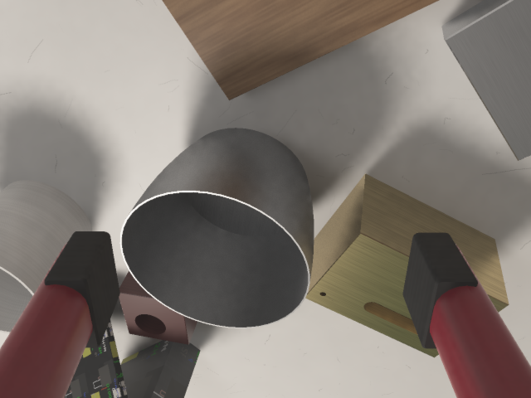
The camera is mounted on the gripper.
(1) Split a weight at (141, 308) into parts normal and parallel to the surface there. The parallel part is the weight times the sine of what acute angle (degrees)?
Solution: About 0 deg
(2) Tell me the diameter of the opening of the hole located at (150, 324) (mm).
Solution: About 30 millimetres
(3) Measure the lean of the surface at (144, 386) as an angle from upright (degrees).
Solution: About 0 deg
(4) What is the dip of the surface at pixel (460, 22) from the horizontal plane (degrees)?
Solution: About 90 deg
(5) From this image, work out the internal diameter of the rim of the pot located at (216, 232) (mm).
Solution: About 120 millimetres
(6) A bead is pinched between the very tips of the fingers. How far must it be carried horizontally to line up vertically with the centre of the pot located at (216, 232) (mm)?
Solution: About 153 millimetres
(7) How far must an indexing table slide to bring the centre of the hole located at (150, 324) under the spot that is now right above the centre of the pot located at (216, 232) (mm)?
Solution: About 168 millimetres
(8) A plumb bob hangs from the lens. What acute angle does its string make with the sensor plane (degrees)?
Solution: About 49 deg
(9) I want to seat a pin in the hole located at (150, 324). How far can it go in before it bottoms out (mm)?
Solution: About 14 millimetres
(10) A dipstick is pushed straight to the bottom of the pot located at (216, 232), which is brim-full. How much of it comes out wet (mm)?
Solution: About 82 millimetres
